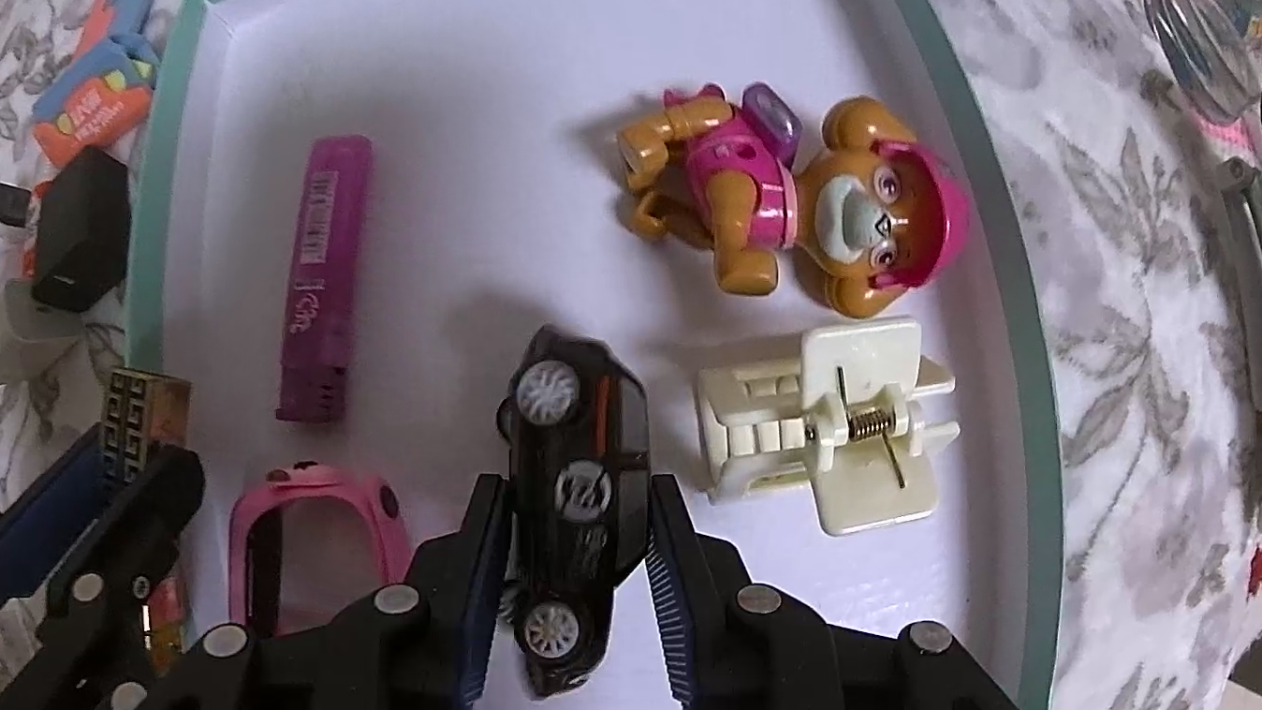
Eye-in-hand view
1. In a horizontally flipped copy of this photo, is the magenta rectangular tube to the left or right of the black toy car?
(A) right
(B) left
(A) right
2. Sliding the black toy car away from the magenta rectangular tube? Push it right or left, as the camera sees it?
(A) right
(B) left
(A) right
